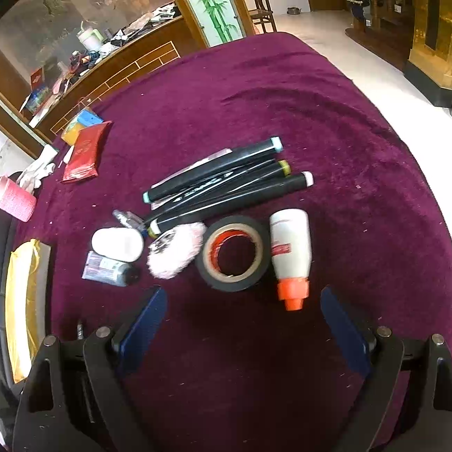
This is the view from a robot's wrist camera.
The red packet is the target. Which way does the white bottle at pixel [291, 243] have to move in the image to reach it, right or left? left
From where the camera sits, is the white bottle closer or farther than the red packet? closer
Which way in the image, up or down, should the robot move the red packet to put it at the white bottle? down
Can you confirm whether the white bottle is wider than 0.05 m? no
